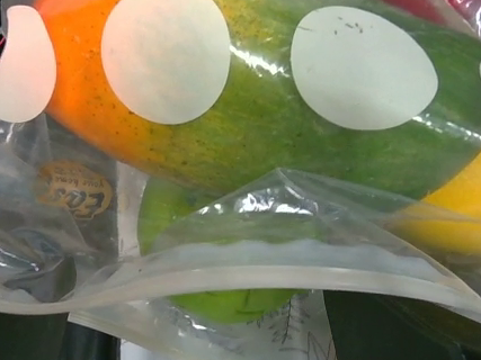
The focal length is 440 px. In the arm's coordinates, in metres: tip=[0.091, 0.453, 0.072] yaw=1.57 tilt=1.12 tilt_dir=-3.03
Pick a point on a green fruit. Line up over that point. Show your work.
Green fruit: pixel (169, 203)
Spot straight below the gripper: (224, 277)
Gap right in the picture ≈ 0.003 m
Gap up in the picture ≈ 0.011 m
Picture right, in the arm's axes = (cos(yaw), sin(yaw)) = (cos(1.57), sin(1.57)) = (0.001, 1.000)
Picture up, in the arm's axes = (-sin(yaw), cos(yaw)) = (-1.000, 0.001)
Move = gap right · picture right + gap up · picture up = 0.003 · (0.001, 1.000) + 0.011 · (-1.000, 0.001) = (-0.011, 0.003) m
Target = tip + move = (0.091, 0.453) + (-0.011, 0.003) = (0.080, 0.456) m
Distance to move = √((-0.011)² + 0.003²) = 0.011 m
Lined up before the move (within 0.02 m)? 0.011 < 0.02, so yes
